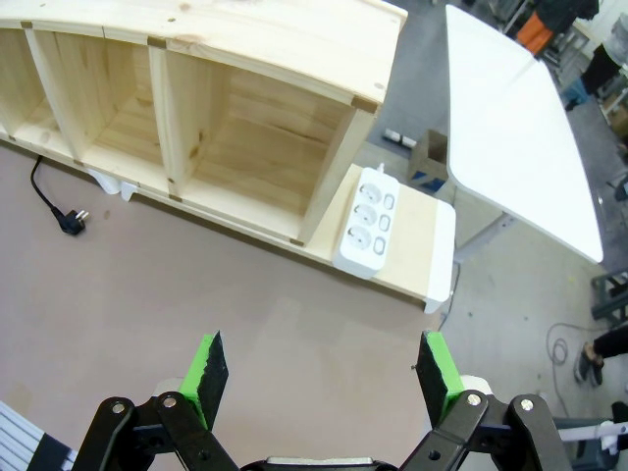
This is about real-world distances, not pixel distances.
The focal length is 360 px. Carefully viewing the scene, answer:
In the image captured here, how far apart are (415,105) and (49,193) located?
7.577 feet

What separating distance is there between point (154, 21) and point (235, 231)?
0.35 m

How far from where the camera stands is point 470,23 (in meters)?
1.28

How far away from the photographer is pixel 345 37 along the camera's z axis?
29.7 centimetres

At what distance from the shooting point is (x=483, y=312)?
169.2 cm

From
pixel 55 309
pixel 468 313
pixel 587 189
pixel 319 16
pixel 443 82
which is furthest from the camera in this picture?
pixel 443 82

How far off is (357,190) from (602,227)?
10.320 feet

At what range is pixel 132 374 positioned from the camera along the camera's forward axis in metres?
0.43

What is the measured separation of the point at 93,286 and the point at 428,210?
573 millimetres

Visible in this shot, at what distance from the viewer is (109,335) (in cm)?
43.9

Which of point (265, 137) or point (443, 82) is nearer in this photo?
point (265, 137)

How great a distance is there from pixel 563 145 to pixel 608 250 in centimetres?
213.1

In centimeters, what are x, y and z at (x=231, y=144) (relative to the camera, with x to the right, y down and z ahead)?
(-13.3, -15.8, 54.1)

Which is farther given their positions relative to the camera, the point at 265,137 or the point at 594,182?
the point at 594,182

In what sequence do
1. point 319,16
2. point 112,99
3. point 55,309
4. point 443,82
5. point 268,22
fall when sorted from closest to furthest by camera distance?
point 268,22, point 319,16, point 55,309, point 112,99, point 443,82

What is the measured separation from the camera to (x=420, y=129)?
2.17 meters

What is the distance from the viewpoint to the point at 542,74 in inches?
50.45

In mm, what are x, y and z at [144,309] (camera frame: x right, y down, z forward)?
(-247, 96, 470)

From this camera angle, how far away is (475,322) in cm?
165.3

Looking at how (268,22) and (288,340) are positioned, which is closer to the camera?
(268,22)

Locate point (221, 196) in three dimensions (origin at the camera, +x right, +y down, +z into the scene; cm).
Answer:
(-13.6, -6.8, 50.0)

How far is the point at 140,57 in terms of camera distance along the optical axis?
48.2 centimetres

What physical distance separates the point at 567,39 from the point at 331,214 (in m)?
5.70
